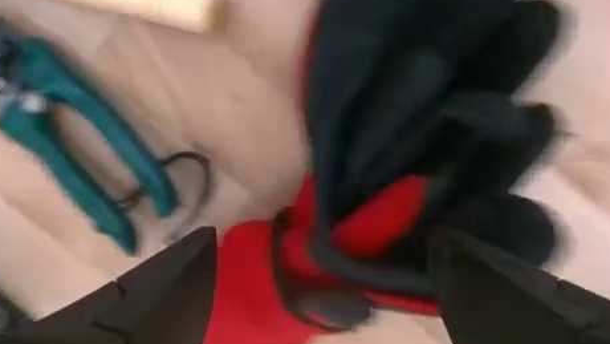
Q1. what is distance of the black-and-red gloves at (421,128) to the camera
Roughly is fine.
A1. 0.14 meters

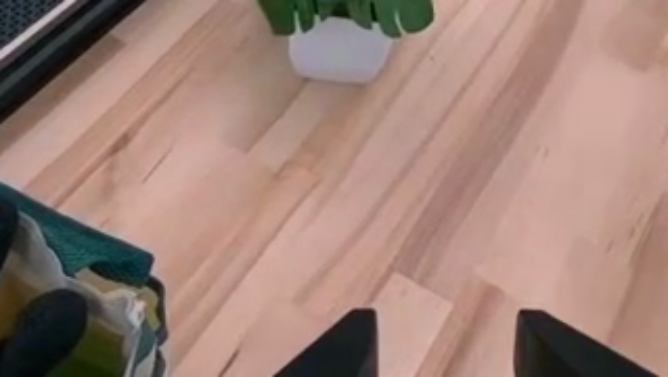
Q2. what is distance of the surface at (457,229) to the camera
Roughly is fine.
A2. 0.43 meters

